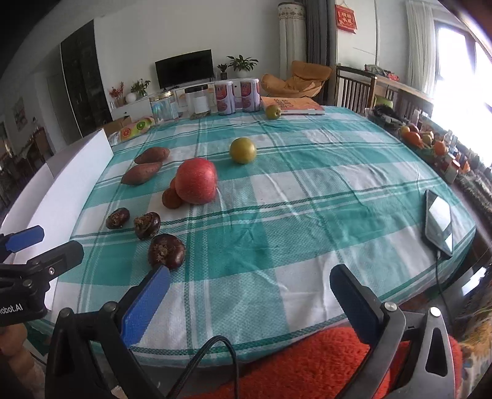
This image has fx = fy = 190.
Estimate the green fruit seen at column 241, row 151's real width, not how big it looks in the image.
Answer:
About 1.9 in.
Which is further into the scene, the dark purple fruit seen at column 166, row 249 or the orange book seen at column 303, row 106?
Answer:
The orange book.
